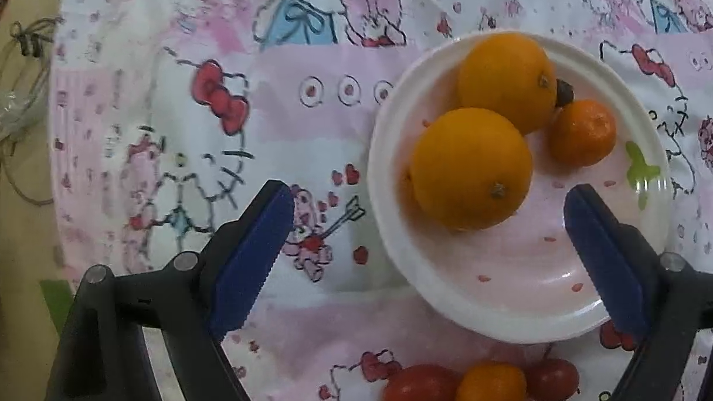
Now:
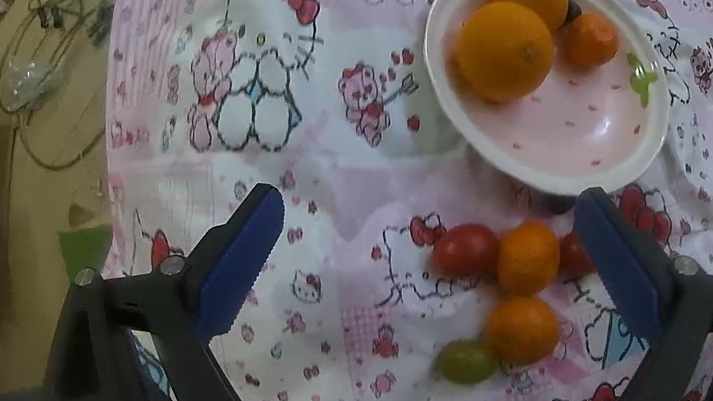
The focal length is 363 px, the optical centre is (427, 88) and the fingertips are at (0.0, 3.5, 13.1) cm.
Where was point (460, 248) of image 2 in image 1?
[413, 391]
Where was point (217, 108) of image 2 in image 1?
[145, 236]
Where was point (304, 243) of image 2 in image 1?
[248, 381]
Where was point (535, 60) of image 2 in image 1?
[506, 194]
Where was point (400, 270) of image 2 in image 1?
out of view
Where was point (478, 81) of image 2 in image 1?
[436, 215]
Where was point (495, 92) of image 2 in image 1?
[458, 225]
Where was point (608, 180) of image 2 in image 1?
[588, 314]
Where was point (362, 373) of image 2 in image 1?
out of view
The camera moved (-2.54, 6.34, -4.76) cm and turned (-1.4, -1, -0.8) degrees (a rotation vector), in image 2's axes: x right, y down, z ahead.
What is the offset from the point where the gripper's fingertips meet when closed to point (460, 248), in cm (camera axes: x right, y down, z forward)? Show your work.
Match in image 1: (413, 391)
Lens distortion: too large to triangulate
Depth ≈ 18.5 cm
Right of the camera ≈ 1.8 cm
Down from the camera ≈ 8.8 cm
From the fingertips = (right, down, depth) − fingertips = (1.8, 8.8, 18.5) − (0.0, 3.5, 13.1) = (1.8, 5.3, 5.4) cm
Is that point where the fingertips would close? no
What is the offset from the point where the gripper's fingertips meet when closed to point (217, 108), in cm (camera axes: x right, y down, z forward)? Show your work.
Match in image 1: (145, 236)
Lens distortion: too large to triangulate
Depth ≈ 19.2 cm
Right of the camera ≈ -12.7 cm
Down from the camera ≈ 1.2 cm
From the fingertips = (right, down, depth) − fingertips = (-12.7, 1.2, 19.2) − (0.0, 3.5, 13.1) = (-12.7, -2.3, 6.1) cm
Is that point where the fingertips would close? no
